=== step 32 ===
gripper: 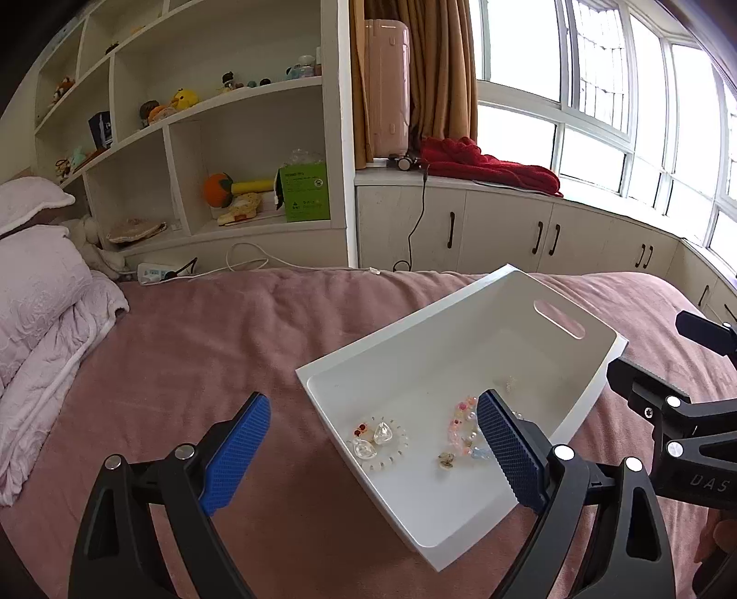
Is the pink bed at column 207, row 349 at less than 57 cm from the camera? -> yes
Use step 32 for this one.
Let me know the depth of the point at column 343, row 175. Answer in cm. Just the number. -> 49.6
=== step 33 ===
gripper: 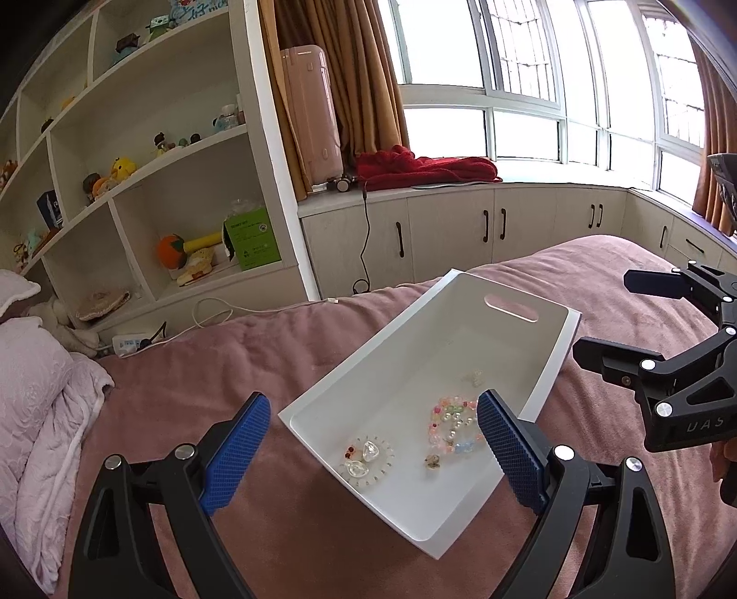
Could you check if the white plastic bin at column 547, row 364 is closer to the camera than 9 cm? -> no
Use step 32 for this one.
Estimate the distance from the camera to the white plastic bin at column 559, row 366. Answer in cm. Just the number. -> 30.3
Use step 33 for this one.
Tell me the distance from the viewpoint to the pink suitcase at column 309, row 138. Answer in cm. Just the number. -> 83.5
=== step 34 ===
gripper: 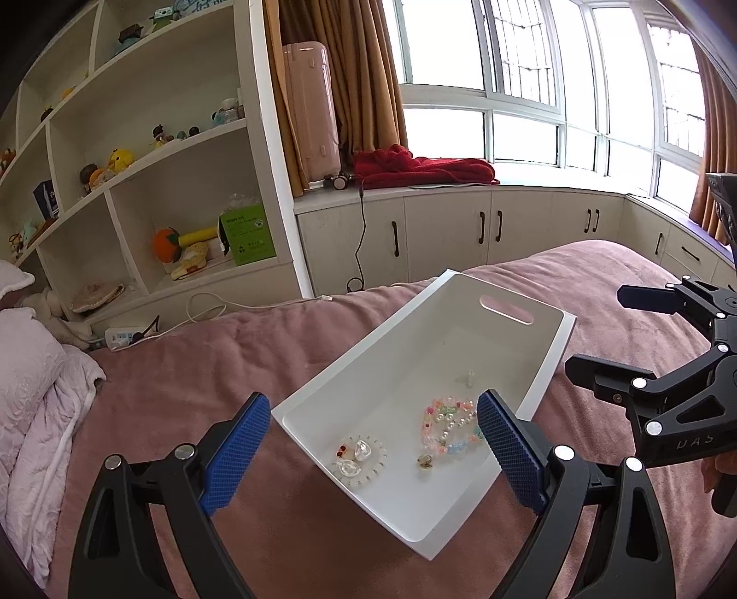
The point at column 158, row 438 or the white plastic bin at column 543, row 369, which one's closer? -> white plastic bin at column 543, row 369
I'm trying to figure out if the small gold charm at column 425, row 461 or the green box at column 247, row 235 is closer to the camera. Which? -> small gold charm
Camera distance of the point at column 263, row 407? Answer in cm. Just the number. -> 10.7
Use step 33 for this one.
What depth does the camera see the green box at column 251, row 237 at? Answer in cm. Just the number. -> 51.8
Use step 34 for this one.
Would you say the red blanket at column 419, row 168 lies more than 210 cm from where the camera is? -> no
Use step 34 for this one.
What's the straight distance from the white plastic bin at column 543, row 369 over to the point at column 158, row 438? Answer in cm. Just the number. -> 49.2
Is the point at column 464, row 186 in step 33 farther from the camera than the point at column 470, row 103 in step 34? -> no
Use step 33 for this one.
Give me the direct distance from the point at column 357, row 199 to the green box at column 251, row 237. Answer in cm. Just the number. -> 44.6
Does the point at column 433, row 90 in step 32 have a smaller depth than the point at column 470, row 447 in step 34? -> no
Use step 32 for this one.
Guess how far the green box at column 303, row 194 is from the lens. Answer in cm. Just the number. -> 50.4
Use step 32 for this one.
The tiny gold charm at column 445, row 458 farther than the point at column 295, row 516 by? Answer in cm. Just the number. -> 4.6
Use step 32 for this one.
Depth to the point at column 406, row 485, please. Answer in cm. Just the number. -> 23.2
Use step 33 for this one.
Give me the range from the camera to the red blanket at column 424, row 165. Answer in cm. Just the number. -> 93.0
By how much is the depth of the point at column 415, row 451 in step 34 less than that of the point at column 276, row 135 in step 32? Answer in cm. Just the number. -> 25.2
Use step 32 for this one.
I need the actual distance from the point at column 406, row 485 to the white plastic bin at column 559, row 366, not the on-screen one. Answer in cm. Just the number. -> 24.1
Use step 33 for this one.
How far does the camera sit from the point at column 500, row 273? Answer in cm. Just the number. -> 50.7
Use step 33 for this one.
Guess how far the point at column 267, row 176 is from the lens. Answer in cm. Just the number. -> 45.6
